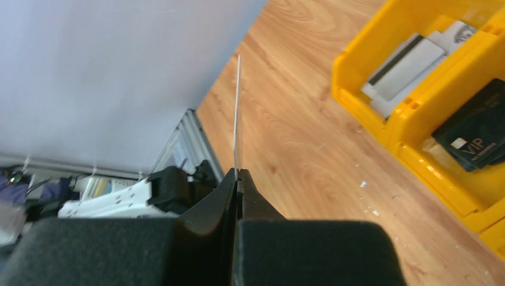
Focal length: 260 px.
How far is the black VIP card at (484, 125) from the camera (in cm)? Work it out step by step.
Physical size ≈ 5.5 cm
Endpoints: (464, 104), (501, 144)
Apparent size = sqrt((501 - 464)^2 + (144 - 104)^2) = 54 px
Depth = focal length * physical size / apparent size = 260 * 5.5 / 54 = 26.5 cm
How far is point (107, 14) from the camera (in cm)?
54.4
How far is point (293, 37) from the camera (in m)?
0.53
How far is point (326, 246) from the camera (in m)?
0.03
